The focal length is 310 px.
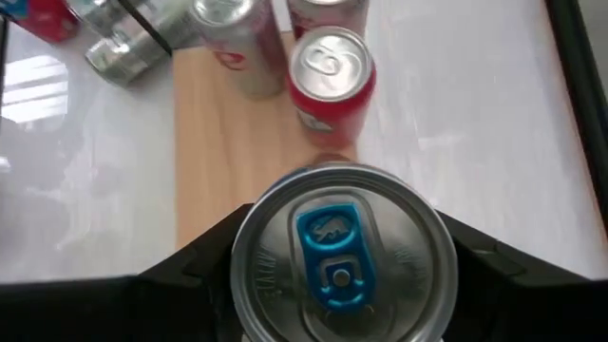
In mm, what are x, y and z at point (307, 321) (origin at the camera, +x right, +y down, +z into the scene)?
(1, 35, 71)

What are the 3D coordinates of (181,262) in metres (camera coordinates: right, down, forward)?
(-0.026, 0.019, 0.064)

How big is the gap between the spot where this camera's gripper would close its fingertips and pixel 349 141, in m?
0.185

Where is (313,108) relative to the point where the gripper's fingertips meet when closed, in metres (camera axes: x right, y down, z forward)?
(-0.004, -0.060, 0.098)

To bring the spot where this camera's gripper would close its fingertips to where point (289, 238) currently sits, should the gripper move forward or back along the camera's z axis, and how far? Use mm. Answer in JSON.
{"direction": "back", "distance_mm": 37}

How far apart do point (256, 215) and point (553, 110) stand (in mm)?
408

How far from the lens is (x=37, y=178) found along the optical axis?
15.65 inches

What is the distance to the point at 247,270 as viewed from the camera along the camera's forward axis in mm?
72

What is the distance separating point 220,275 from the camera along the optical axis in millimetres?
75

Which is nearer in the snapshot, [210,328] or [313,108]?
[210,328]

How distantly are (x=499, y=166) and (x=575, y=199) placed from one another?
0.083 m

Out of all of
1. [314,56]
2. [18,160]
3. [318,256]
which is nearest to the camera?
[318,256]

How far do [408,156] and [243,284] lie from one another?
314mm

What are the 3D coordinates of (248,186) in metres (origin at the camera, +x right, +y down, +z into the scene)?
(-0.057, 0.016, 0.320)

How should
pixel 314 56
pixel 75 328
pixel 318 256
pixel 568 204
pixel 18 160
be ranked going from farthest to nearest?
pixel 18 160 > pixel 568 204 > pixel 314 56 > pixel 318 256 > pixel 75 328

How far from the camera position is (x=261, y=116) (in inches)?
13.02

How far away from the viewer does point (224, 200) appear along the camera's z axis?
0.320m

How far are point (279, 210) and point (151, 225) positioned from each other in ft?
1.153

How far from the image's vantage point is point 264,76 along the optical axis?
285 mm

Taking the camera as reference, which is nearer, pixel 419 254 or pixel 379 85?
pixel 419 254

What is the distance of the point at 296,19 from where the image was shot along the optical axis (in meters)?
0.241

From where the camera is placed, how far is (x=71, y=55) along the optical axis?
16.68 inches

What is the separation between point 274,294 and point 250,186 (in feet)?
0.832

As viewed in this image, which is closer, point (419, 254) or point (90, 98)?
point (419, 254)

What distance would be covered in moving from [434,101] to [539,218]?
168 mm

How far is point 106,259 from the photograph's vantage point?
36.9cm

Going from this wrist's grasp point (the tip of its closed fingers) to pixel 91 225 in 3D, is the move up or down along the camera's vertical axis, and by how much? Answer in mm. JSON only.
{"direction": "down", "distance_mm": 50}
